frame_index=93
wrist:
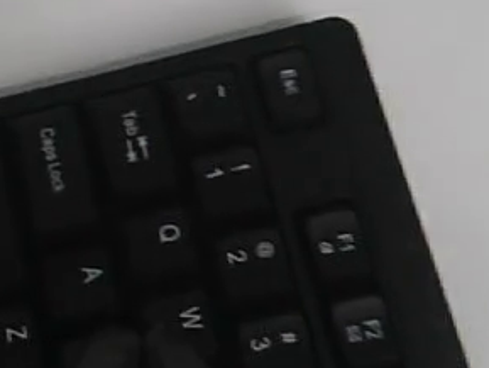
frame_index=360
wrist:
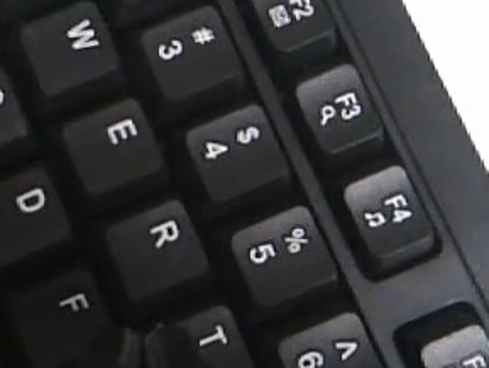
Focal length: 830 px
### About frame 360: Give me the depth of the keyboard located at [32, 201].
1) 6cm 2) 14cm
2

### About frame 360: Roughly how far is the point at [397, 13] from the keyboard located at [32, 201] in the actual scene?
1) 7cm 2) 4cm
1

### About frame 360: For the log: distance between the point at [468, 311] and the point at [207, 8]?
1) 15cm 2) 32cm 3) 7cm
3

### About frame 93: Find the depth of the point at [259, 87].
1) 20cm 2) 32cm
1

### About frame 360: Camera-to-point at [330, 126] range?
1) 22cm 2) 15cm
2

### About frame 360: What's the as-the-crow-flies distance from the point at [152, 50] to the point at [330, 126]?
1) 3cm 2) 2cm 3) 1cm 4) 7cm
1

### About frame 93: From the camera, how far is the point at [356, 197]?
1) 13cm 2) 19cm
2

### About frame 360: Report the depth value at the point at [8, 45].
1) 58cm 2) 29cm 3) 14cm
3

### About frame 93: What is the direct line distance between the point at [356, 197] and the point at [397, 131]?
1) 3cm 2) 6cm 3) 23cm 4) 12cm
1

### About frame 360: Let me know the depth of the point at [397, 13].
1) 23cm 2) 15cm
2

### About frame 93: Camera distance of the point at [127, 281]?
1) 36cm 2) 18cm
2

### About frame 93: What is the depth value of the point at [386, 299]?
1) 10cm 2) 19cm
2

